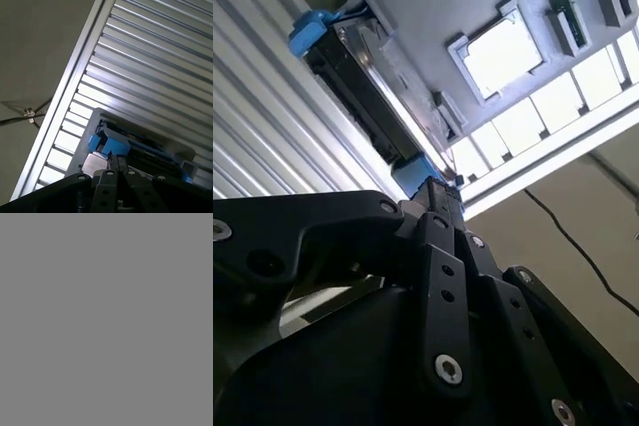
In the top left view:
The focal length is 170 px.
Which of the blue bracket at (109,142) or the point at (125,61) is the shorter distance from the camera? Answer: the blue bracket at (109,142)
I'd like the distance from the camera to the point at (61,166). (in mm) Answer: 343 millimeters
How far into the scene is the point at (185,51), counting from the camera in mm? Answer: 338 millimeters
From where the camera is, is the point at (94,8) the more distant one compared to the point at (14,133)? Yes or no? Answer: no
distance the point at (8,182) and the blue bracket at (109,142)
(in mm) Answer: 1265 millimeters
